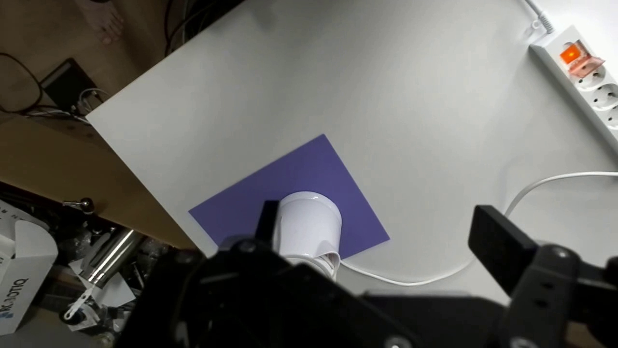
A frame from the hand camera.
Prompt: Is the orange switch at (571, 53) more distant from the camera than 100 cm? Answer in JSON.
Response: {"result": false}

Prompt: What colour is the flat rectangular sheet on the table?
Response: Purple

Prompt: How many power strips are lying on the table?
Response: There is one power strip on the table.

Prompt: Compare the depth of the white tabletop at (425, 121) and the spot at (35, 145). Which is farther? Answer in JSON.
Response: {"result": "spot at (35, 145)"}

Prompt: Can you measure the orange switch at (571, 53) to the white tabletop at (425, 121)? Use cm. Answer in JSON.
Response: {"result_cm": 21.6}

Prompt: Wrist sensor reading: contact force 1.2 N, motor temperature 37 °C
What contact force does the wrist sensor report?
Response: 1.2 N

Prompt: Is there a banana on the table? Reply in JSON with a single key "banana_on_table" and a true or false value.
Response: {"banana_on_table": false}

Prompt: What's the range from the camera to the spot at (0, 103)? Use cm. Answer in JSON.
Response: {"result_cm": 146.0}

